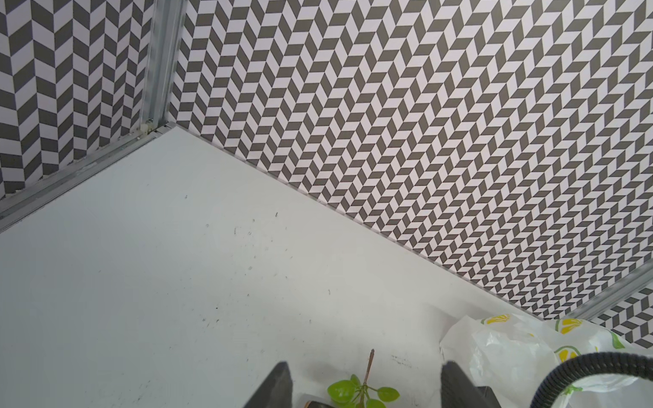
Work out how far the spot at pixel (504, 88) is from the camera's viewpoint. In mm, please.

494 mm

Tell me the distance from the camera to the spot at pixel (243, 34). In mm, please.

515 mm

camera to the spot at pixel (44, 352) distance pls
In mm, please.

285 mm

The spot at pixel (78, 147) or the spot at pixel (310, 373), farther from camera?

The spot at pixel (78, 147)

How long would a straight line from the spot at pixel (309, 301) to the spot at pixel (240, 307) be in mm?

105 mm

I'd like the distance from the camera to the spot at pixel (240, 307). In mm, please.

392 mm

